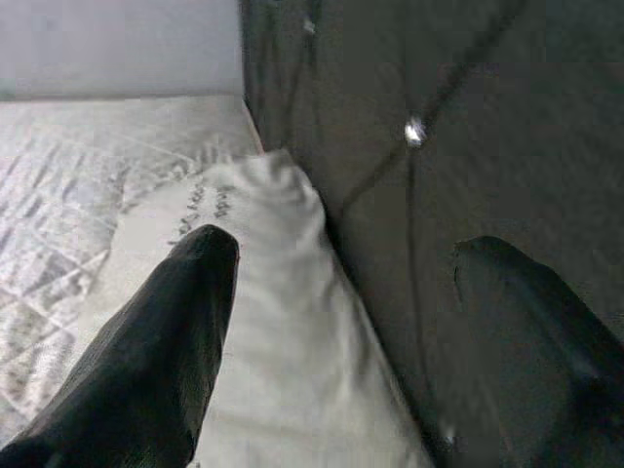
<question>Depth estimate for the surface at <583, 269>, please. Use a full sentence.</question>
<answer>The camera sees the surface at <583, 269> at a depth of 6.3 in.</answer>
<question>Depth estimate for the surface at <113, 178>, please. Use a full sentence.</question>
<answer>The camera sees the surface at <113, 178> at a depth of 33.4 in.</answer>
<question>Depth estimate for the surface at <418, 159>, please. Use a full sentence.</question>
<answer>The camera sees the surface at <418, 159> at a depth of 10.8 in.</answer>
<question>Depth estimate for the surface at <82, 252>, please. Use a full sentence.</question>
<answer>The camera sees the surface at <82, 252> at a depth of 26.1 in.</answer>
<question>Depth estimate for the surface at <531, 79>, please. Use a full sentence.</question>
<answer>The camera sees the surface at <531, 79> at a depth of 7.0 in.</answer>
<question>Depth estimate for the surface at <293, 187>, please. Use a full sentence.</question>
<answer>The camera sees the surface at <293, 187> at a depth of 21.5 in.</answer>
